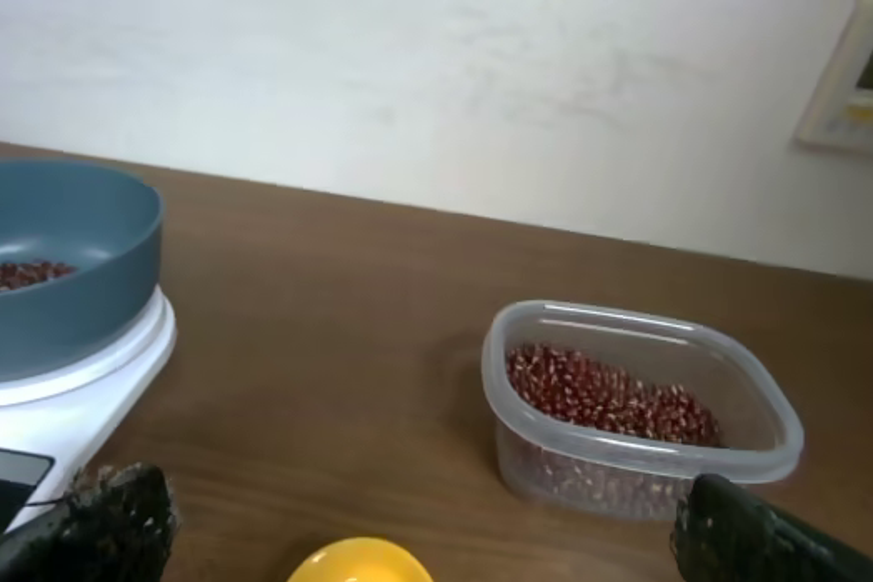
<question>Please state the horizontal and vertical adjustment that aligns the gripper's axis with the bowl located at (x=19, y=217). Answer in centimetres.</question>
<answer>The in-plane displacement from the gripper axis to the bowl located at (x=19, y=217) amounts to 27.4 cm to the left and 2.6 cm down.</answer>
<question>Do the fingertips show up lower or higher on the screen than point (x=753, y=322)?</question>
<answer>In the photo, the fingertips appear lower than point (x=753, y=322).</answer>
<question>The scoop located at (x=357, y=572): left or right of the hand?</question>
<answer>To grasp the scoop located at (x=357, y=572), the jaws have to slide left.</answer>
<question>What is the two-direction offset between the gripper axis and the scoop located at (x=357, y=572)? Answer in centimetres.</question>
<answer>In the gripper's frame, pointing the fingers straight at the scoop located at (x=357, y=572) calls for a shift of 3.1 cm to the left and 12.4 cm down.</answer>
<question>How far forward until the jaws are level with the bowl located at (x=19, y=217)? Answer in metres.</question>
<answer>The axial distance from the jaws to the bowl located at (x=19, y=217) is 0.269 m.</answer>
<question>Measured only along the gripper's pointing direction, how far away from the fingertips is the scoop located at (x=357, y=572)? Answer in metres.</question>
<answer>The forward offset of the scoop located at (x=357, y=572) from the gripper's fingertips along the tool axis is 0.084 m.</answer>
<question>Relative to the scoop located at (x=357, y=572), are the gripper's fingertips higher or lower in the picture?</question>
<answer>In the picture, the gripper's fingertips appear higher than the scoop located at (x=357, y=572).</answer>
